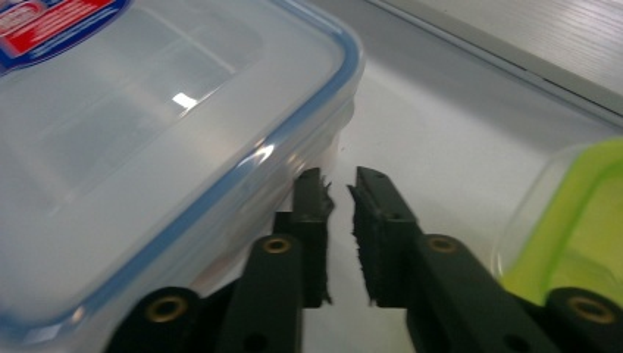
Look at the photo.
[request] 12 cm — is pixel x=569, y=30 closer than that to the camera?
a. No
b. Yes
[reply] a
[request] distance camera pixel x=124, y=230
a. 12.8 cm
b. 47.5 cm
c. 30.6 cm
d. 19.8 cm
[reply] a
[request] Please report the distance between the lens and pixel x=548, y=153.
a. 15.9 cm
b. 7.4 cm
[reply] a
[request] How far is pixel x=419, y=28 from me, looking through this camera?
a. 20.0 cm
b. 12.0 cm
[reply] a
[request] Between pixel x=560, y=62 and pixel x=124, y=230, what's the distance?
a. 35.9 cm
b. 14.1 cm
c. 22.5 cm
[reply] c
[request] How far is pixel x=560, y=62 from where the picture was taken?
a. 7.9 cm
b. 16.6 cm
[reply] b
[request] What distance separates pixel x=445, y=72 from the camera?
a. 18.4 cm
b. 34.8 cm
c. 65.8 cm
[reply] a
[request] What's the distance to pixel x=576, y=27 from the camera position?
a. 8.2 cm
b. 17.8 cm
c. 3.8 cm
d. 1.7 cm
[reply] b
